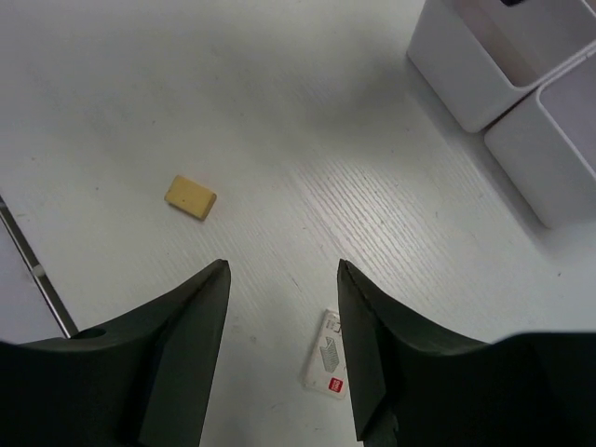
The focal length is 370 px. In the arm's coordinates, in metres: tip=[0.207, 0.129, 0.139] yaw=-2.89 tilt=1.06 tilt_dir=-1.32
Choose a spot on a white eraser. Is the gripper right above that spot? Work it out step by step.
White eraser: at (328, 365)
Spot straight below the gripper: (290, 279)
Error right in the picture ≈ 0.027 m
Error up in the picture ≈ -0.060 m
Picture right, in the arm's axes = (cos(yaw), sin(yaw)) = (cos(-2.89), sin(-2.89)) = (-0.969, -0.249)
Picture up, in the arm's axes = (-sin(yaw), cos(yaw)) = (0.249, -0.969)
Move = error right * picture right + error up * picture up = 0.027 * (-0.969, -0.249) + (-0.060) * (0.249, -0.969) = (-0.041, 0.051) m
Target = tip + move = (0.207, 0.129) + (-0.041, 0.051) = (0.166, 0.180) m
Distance to move = sqrt((-0.041)^2 + 0.051^2) = 0.065 m
Lined up (within 0.02 m)? 0.065 >= 0.02, so no
